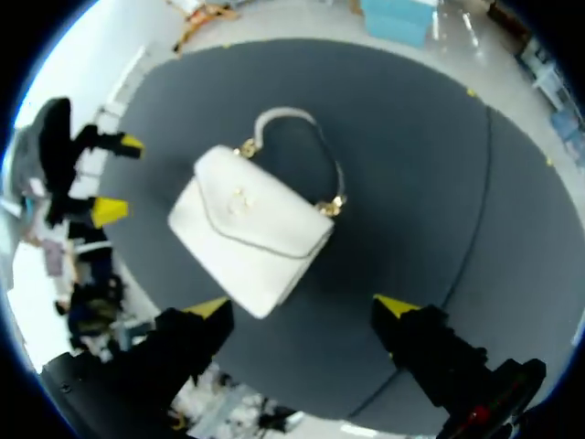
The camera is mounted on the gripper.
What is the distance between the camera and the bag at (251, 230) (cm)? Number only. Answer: 20.6
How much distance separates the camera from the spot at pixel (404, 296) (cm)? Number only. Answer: 21.9
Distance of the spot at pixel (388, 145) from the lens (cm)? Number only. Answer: 22.8
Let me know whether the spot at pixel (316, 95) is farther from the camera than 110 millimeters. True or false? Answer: true
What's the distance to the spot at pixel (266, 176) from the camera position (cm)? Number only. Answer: 21.7
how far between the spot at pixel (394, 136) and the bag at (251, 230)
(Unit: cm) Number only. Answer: 22.3
